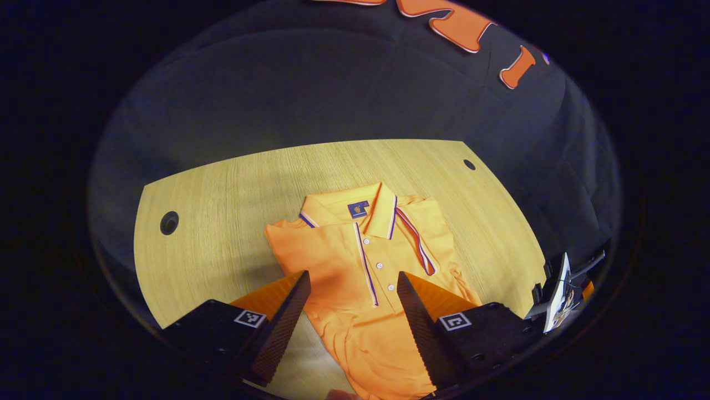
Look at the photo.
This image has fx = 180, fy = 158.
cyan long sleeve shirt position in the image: No cyan long sleeve shirt in this image.
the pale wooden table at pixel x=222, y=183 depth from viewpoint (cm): 27.7
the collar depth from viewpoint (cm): 31.3
